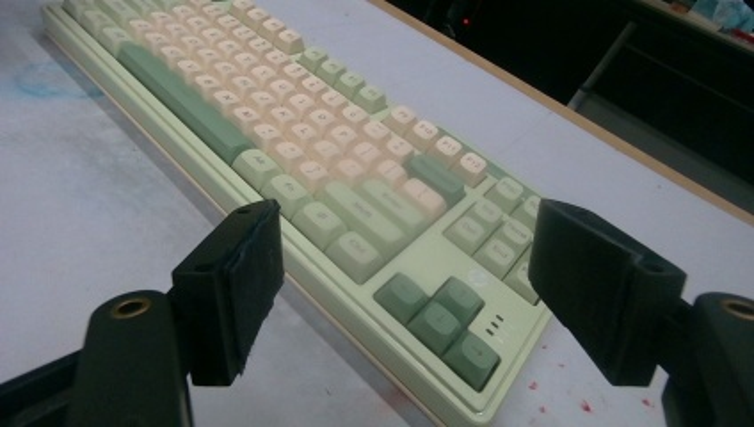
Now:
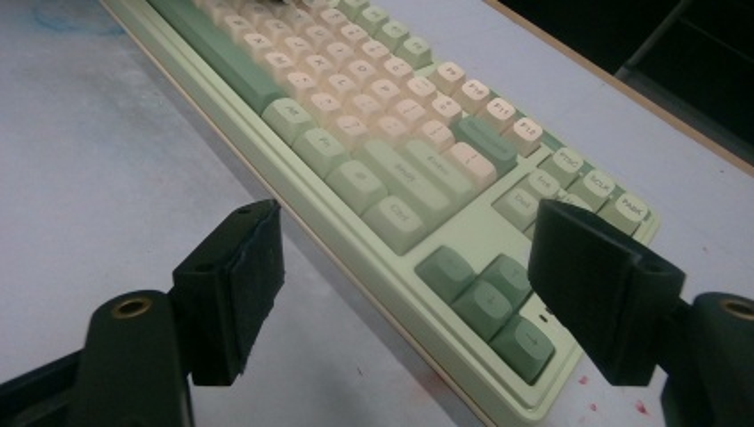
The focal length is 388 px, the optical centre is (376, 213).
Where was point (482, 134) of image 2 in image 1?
[432, 170]
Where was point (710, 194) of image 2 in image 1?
[648, 208]
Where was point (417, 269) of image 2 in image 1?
[375, 296]
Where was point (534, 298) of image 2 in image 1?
[483, 313]
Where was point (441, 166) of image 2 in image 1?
[395, 201]
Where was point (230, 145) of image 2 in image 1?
[204, 193]
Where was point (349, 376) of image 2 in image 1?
[318, 397]
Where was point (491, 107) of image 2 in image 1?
[440, 144]
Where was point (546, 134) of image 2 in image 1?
[491, 165]
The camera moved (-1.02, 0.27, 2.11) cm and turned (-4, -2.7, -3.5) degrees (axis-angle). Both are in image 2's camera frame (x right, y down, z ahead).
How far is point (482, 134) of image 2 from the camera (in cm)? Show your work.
Same point in image 1: (432, 170)
Lens distortion: small
Without the rotation = (432, 170) rotated by (4, 2.7, 3.5) degrees = (455, 146)
Parallax in x = 455 - 482 = -27 px
Pixels from centre = 455 - 376 = 79 px
Depth = (focal length * move right - pixels from centre * move ahead) / parallax = (388 * (-1.02) - 79 * 2.11) / (-27) = (-395.76 - 166.69) / (-27) = -562.45 / (-27) = 20.8 cm
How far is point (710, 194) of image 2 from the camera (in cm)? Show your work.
Same point in image 1: (648, 208)
Lens distortion: small
Without the rotation = (648, 208) rotated by (4, 2.7, 3.5) degrees = (677, 198)
Parallax in x = 677 - 710 = -33 px
Pixels from centre = 677 - 376 = 301 px
Depth = (focal length * move right - pixels from centre * move ahead) / parallax = (388 * (-1.02) - 301 * 2.11) / (-33) = (-395.76 - 635.11) / (-33) = -1030.87 / (-33) = 31.2 cm
